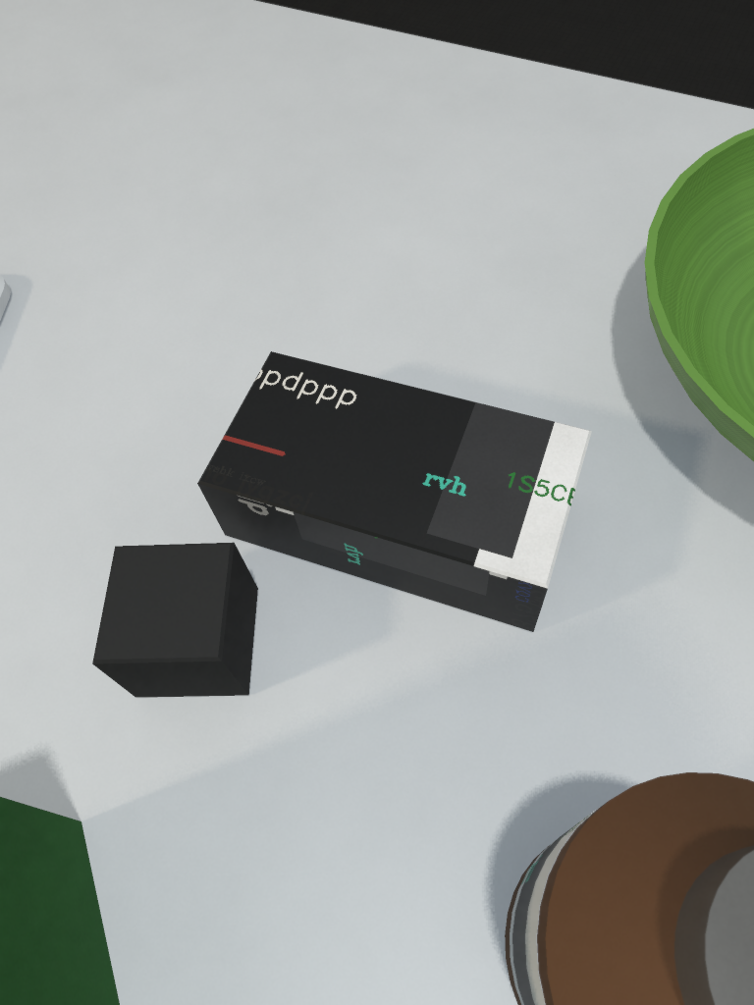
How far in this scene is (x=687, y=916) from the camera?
0.096 metres

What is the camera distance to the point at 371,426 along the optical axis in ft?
0.747

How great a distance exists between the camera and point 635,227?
1.023 feet

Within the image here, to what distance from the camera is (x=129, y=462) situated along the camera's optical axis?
270 mm

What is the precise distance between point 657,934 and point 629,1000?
1.0 centimetres

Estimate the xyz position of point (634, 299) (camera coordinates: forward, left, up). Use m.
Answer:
(0.292, -0.101, 0.079)

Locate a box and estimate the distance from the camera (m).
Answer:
(399, 486), 0.216 m

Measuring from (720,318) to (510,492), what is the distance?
0.125 meters

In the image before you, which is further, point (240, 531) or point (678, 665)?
point (240, 531)

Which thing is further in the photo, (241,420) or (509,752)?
(241,420)

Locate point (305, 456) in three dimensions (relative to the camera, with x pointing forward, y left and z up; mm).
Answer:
(224, 21, 14)

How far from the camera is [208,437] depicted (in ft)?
0.897

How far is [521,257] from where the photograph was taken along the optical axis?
1.010 feet

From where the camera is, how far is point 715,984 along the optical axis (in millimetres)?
85

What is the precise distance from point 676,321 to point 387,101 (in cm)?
19.8

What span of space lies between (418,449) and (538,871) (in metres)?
0.116

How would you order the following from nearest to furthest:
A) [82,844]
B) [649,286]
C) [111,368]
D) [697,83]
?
[82,844]
[649,286]
[111,368]
[697,83]

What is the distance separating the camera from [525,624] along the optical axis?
22.5 centimetres
